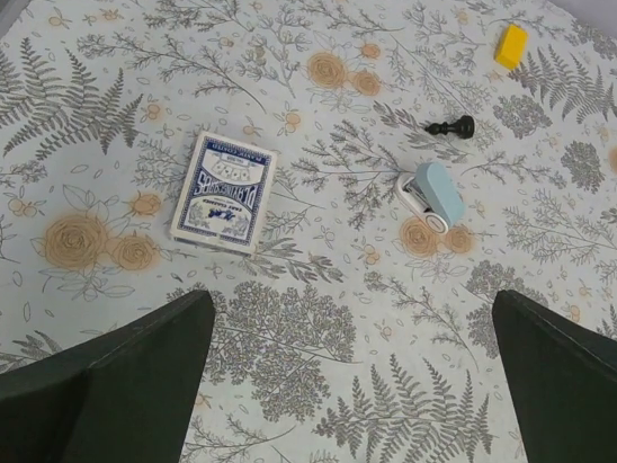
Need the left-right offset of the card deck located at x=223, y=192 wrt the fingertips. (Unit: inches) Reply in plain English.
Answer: The lateral shift required before the jaws line up with the card deck located at x=223, y=192 is 4.2 in left.
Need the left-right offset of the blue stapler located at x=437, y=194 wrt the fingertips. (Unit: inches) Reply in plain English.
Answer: The lateral shift required before the jaws line up with the blue stapler located at x=437, y=194 is 2.6 in right.
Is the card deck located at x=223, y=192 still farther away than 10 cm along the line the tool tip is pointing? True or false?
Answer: true
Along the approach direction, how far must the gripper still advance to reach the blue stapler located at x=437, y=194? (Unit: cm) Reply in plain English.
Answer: The remaining forward travel before the fingers are even with the blue stapler located at x=437, y=194 is 21.1 cm.
